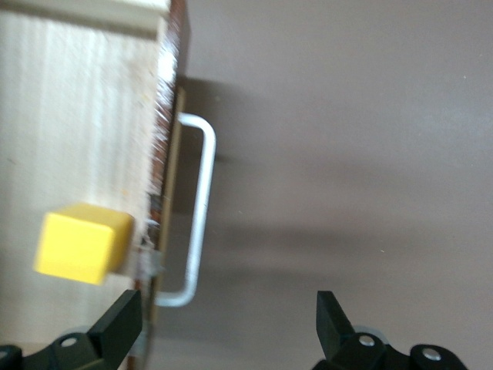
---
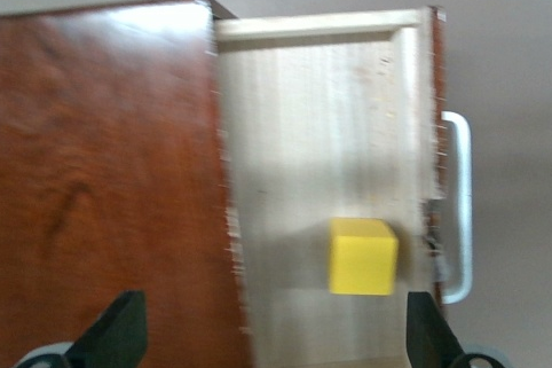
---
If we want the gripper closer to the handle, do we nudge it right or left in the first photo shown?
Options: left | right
left
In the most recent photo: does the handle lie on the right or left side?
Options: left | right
right
